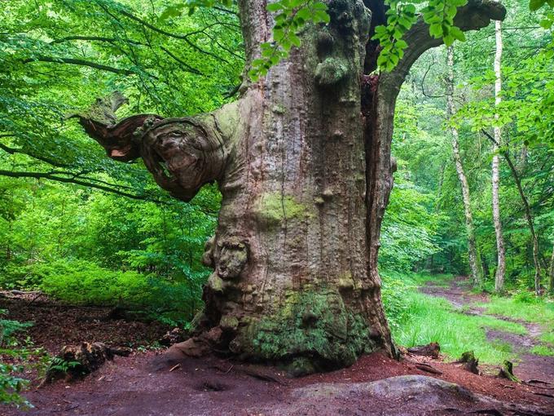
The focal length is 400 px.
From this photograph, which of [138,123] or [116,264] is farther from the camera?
[116,264]

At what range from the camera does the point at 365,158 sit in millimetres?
3940

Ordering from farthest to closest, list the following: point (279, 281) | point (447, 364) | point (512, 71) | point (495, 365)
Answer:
point (512, 71) → point (495, 365) → point (447, 364) → point (279, 281)

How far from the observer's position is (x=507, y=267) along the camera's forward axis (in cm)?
2185

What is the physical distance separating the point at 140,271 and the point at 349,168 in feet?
23.4

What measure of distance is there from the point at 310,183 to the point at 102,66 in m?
4.90

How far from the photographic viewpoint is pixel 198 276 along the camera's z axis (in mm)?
5669

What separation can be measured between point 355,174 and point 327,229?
610 millimetres

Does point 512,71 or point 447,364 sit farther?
point 512,71

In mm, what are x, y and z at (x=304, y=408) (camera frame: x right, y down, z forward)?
(170, 1240, 2501)

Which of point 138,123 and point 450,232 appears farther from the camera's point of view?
point 450,232

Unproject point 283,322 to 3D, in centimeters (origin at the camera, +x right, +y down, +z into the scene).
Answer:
(6, 92, 324)

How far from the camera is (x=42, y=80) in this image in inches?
239

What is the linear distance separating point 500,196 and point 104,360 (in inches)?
730

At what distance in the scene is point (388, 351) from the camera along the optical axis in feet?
11.9

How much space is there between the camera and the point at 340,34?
3835 millimetres

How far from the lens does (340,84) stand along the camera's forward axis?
12.2 feet

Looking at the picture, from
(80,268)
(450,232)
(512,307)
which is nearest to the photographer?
(80,268)

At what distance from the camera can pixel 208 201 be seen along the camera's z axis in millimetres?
6087

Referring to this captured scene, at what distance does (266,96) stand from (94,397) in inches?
108

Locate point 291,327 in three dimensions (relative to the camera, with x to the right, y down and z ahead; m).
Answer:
(0.11, 0.96, 3.23)

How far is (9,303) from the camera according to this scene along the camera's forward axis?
23.8 feet

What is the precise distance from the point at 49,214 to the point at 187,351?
7.44 meters
